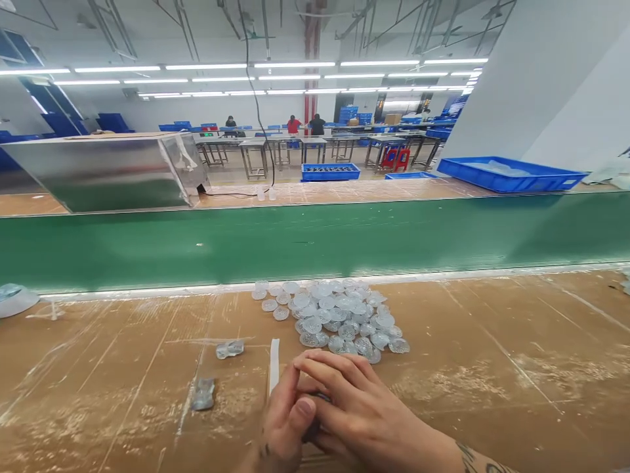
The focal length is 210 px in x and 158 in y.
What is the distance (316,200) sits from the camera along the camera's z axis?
1071 mm

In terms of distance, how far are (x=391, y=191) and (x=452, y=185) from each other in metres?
0.444

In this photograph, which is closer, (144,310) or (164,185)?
(144,310)

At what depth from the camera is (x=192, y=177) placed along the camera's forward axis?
1031mm

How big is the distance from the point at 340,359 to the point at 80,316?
0.632 meters

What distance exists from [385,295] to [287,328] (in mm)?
262

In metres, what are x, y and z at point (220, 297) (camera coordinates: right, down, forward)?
(-0.241, 0.207, 0.500)

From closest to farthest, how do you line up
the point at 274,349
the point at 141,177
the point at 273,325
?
1. the point at 274,349
2. the point at 273,325
3. the point at 141,177

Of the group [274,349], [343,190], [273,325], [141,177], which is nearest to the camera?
[274,349]

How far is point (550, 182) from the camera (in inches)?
49.50

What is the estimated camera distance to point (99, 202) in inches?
39.92

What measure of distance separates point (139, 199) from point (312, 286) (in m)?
1.111

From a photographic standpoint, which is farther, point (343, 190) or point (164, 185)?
point (343, 190)

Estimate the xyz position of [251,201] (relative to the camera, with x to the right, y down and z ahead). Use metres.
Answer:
(-0.340, -0.246, 1.069)

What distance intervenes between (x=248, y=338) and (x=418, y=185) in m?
1.394

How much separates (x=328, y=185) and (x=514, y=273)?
973mm

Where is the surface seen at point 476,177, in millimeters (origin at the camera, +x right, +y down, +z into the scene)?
(958, -470, 1342)

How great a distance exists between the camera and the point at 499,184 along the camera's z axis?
125.4cm

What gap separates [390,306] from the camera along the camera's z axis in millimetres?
508

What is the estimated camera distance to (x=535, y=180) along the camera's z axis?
1.220 metres

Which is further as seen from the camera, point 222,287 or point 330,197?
point 330,197

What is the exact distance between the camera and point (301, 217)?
92.6cm

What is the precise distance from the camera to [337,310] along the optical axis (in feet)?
1.470
